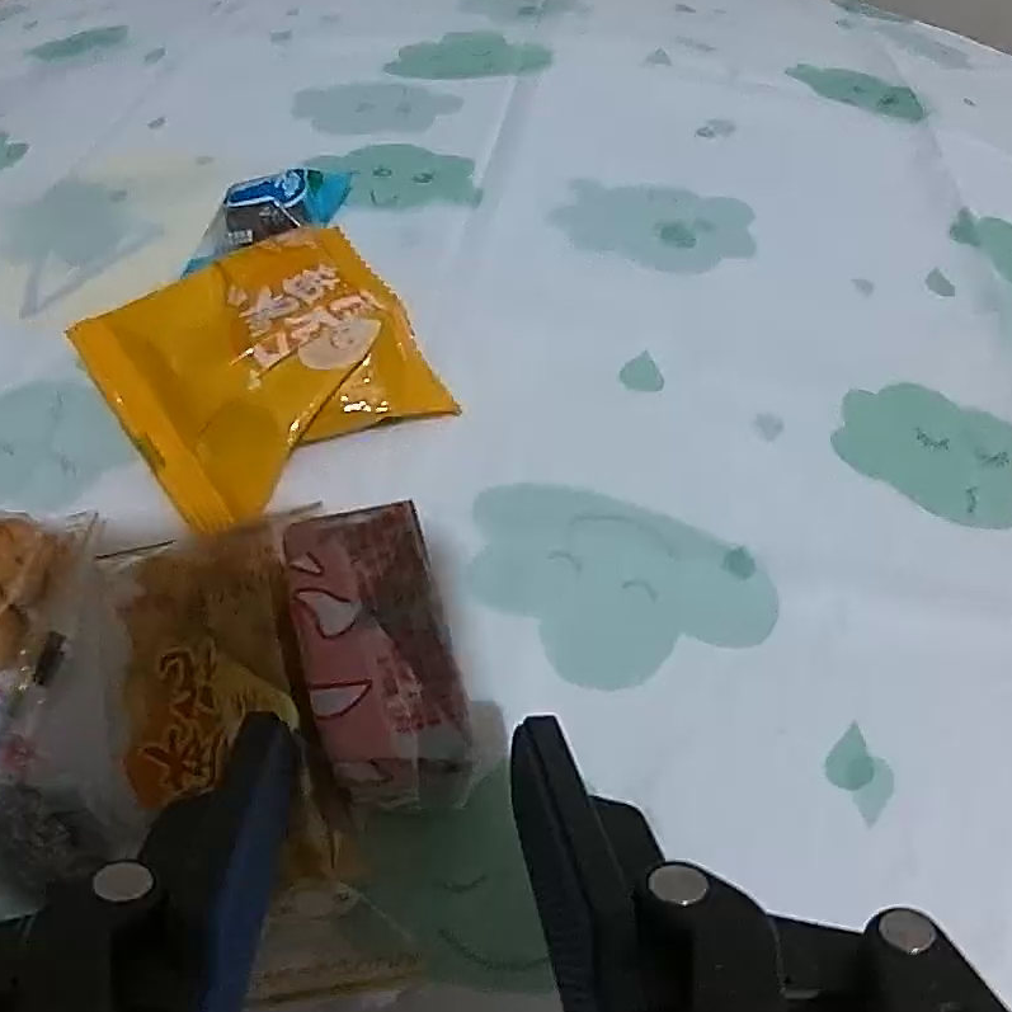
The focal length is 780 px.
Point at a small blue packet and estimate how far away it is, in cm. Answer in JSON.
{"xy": [301, 197], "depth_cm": 21.3}
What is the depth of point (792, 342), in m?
0.191
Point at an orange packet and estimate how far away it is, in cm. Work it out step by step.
Location: (281, 346)
Opposite edges: (131, 438), (395, 300)
Apparent size = √((395 − 131)² + (438 − 300)²) = 298 px
Physical size ≈ 7.0 cm
Depth = focal length × physical size ÷ apparent size = 780 × 7.0 ÷ 298 = 18.3 cm
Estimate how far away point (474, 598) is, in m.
0.163
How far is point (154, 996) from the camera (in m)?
0.063
